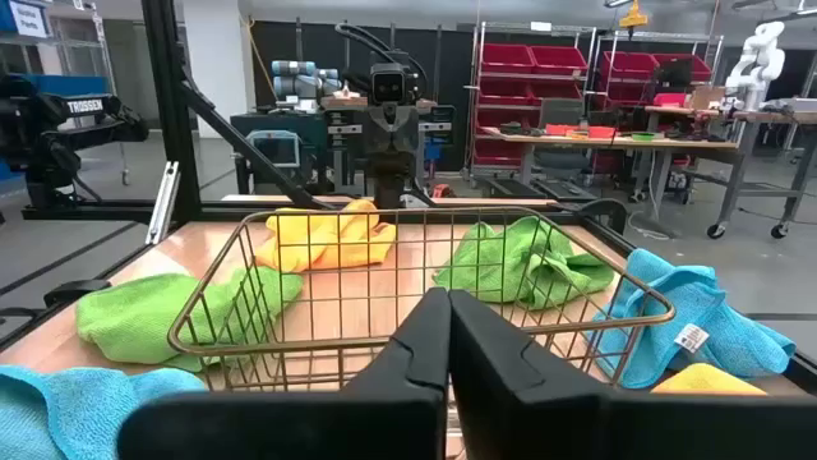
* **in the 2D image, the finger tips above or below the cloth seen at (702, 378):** above
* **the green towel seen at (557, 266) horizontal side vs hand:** right
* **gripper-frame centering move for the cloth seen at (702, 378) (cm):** right by 20.3, then down by 15.1
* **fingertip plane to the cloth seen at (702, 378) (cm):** 14.9
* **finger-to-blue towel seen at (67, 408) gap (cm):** 27.7
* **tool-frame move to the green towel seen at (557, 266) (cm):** right by 16.0, then down by 15.2, then forward by 34.4
